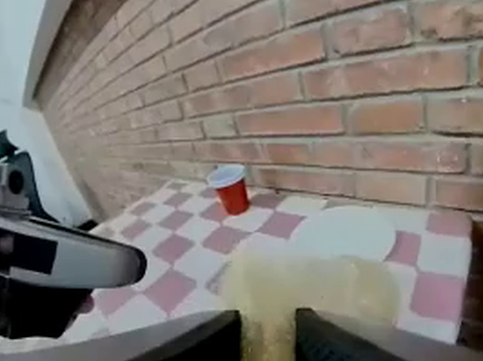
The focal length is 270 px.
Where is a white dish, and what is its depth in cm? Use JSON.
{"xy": [336, 231], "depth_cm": 42.5}
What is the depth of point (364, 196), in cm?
47.1
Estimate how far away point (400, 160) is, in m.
0.400
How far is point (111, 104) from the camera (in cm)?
98.4
